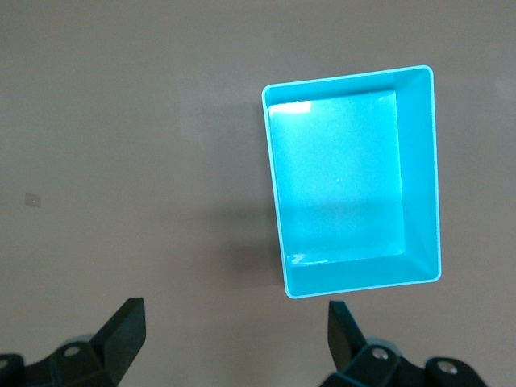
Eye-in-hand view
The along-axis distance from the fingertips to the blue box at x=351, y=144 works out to 0.396m.
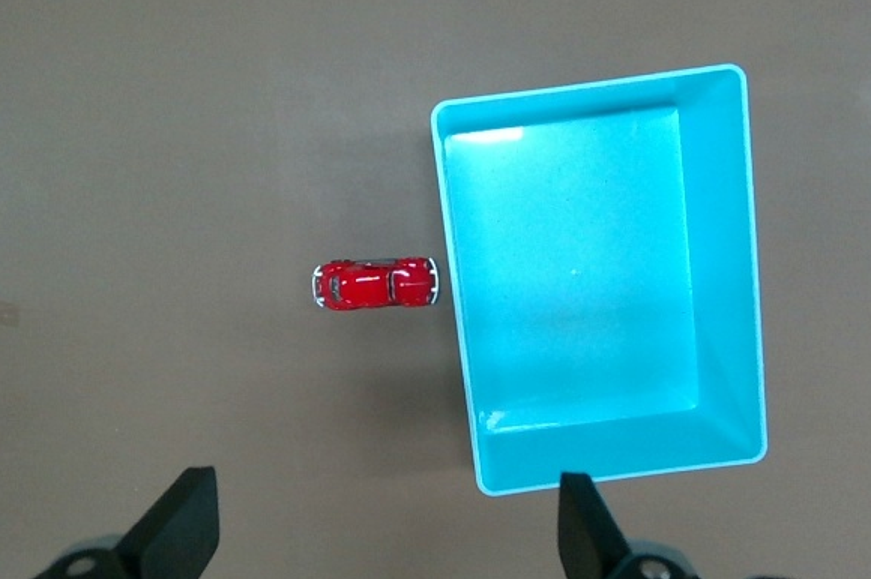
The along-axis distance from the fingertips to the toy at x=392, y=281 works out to 0.355m.
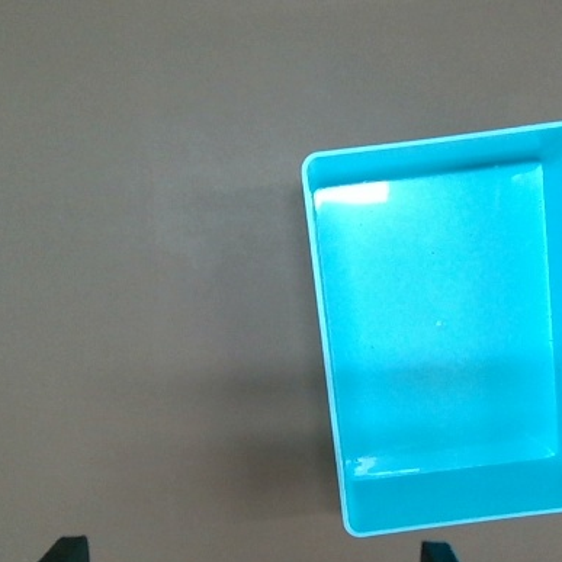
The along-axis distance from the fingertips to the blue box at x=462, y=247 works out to 0.396m.
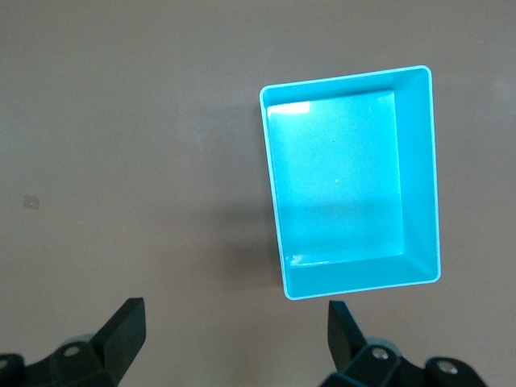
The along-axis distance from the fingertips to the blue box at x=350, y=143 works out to 0.395m.
